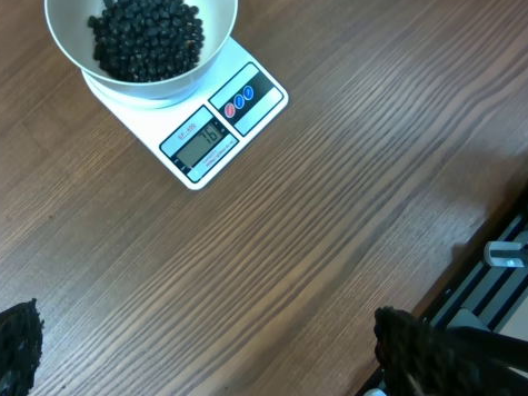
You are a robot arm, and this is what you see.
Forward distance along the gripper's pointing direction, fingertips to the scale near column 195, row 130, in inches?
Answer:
11.7 inches
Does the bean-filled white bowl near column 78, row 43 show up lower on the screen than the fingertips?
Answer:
no
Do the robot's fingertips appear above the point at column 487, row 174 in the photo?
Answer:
no
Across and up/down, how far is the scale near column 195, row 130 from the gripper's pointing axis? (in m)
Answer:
0.023 meters left and 0.032 meters down
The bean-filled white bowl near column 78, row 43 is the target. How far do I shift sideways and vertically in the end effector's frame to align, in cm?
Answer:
13.0 centimeters left and 5.3 centimeters up
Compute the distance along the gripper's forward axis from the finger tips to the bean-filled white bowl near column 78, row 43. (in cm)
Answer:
29.4 centimeters
